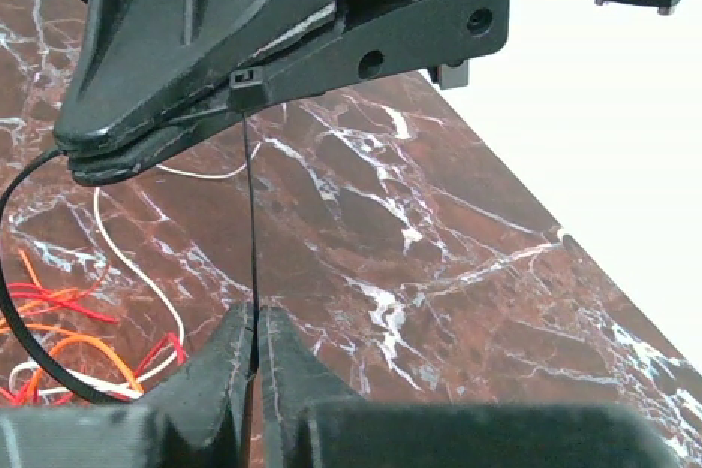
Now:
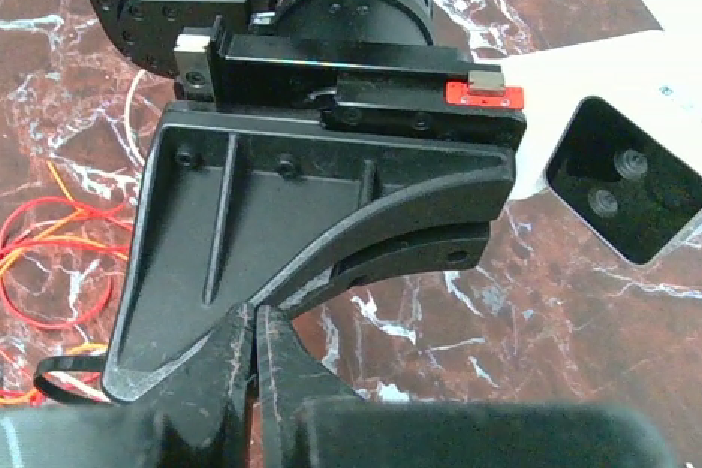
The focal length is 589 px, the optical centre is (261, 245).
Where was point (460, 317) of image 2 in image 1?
[402, 391]
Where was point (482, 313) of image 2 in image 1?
[422, 388]
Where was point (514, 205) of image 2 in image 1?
[433, 300]
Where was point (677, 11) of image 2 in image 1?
[527, 168]
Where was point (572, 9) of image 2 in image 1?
[452, 160]
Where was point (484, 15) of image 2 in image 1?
[385, 157]
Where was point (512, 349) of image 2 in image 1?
hidden
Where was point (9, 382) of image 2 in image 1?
out of view
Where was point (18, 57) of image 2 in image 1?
out of view
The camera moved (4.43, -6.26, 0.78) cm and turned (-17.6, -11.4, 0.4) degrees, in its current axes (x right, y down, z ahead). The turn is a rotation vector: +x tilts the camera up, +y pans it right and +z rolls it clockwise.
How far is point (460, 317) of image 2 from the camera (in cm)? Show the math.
Match in image 1: (402, 391)
Lens distortion: small
With the camera's turn undone = (402, 391) rotated by (17.6, 11.4, -0.4) degrees = (529, 209)
Shift in y = 209 - 317 = -108 px
Pixels from centre = 209 - 245 = -36 px
Depth = (focal length * move down - pixels from centre * move ahead) / shift = (589 * (-6.26) - (-36) * 0.78) / (-108) = (-3687.14 - (-28.08)) / (-108) = -3659.06 / (-108) = 33.9 cm
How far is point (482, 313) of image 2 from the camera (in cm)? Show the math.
Match in image 1: (422, 388)
Lens distortion: small
With the camera's turn undone = (422, 388) rotated by (17.6, 11.4, -0.4) degrees = (552, 206)
Shift in y = 206 - 313 = -107 px
Pixels from centre = 206 - 245 = -39 px
Depth = (focal length * move down - pixels from centre * move ahead) / shift = (589 * (-6.26) - (-39) * 0.78) / (-107) = (-3687.14 - (-30.42)) / (-107) = -3656.72 / (-107) = 34.2 cm
